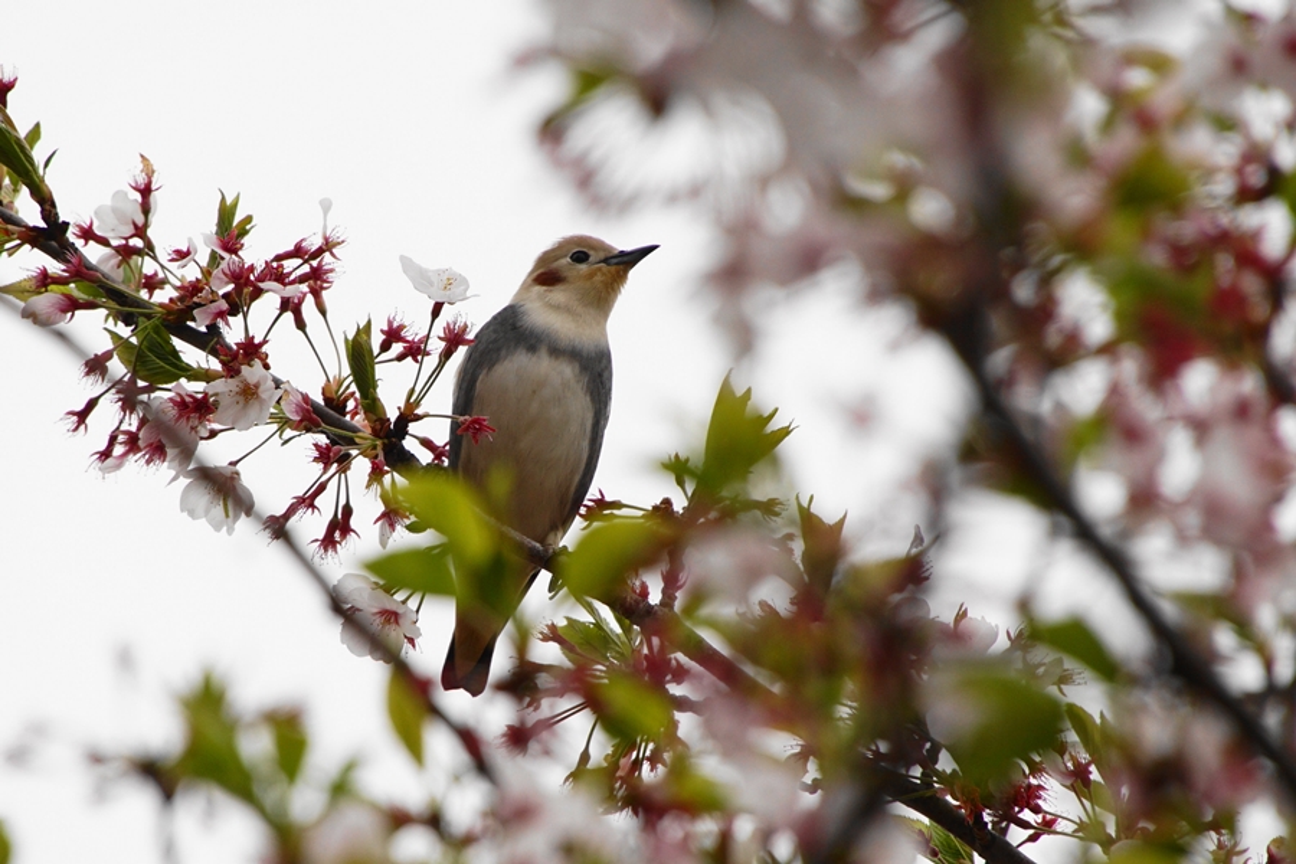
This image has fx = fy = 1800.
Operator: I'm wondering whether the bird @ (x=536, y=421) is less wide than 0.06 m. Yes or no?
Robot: Yes.
